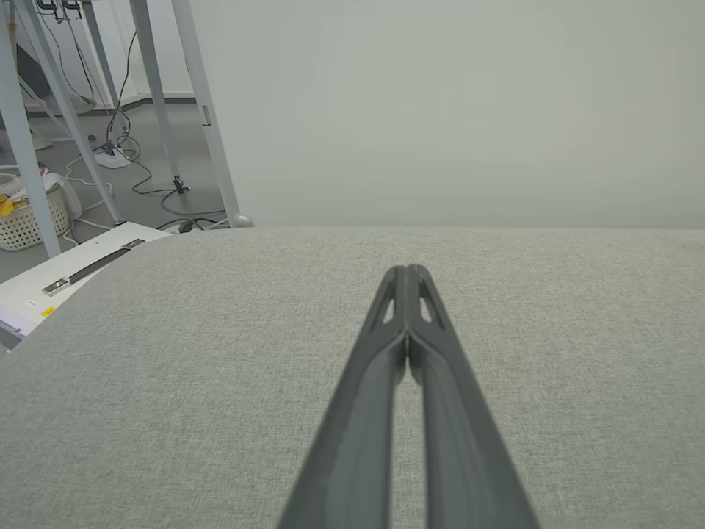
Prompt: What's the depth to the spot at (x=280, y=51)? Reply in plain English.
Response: In this image, the depth of the spot at (x=280, y=51) is roughly 52.2 centimeters.

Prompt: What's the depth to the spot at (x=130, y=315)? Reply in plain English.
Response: In this image, the depth of the spot at (x=130, y=315) is roughly 32.7 centimeters.

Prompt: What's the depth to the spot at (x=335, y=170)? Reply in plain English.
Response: In this image, the depth of the spot at (x=335, y=170) is roughly 61.5 centimeters.

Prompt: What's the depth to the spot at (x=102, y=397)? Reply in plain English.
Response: In this image, the depth of the spot at (x=102, y=397) is roughly 25.6 centimeters.

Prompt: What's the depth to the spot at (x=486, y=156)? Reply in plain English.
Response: In this image, the depth of the spot at (x=486, y=156) is roughly 55.2 centimeters.

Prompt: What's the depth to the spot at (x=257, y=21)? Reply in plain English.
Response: In this image, the depth of the spot at (x=257, y=21) is roughly 50.5 centimeters.

